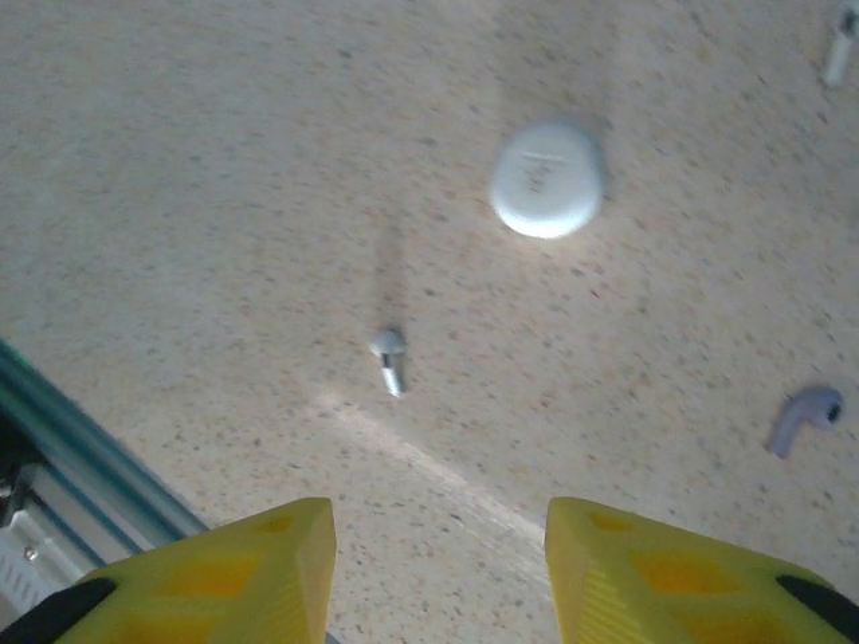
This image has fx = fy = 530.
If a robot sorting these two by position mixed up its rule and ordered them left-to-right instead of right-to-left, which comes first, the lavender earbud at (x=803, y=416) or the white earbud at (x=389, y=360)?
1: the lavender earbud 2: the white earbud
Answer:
2
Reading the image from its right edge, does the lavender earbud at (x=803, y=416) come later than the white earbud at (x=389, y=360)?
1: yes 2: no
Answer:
2
